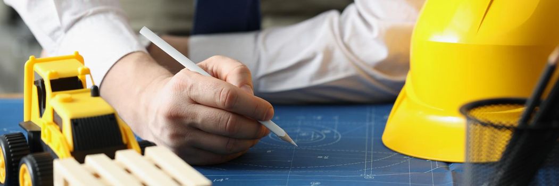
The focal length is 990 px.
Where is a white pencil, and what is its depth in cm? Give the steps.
Location: (202, 72)
Edge pixels: (142, 28), (297, 145)
Size in pixels = sqrt((297 - 142)**2 + (145 - 28)**2) = 194 px
Actual size ~ 16.0 cm
Depth = focal length * actual size / size in pixels = 990 * 16.0 / 194 = 81.6 cm
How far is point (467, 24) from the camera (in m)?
0.812
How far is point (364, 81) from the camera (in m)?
1.063
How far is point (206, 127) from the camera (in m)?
0.798
